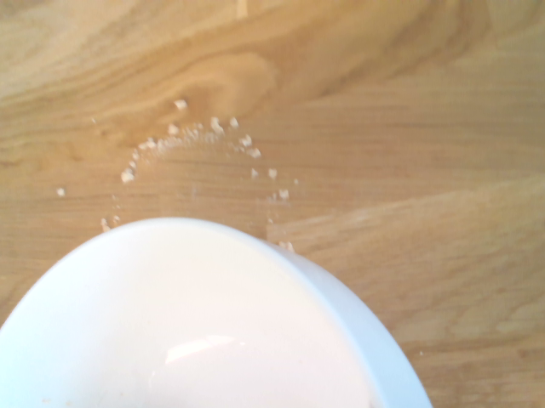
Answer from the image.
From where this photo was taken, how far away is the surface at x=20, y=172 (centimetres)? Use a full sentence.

The surface at x=20, y=172 sits 25.0 cm from the camera.

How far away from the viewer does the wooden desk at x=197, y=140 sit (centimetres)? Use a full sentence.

The distance from the camera to the wooden desk at x=197, y=140 is 22.0 cm.

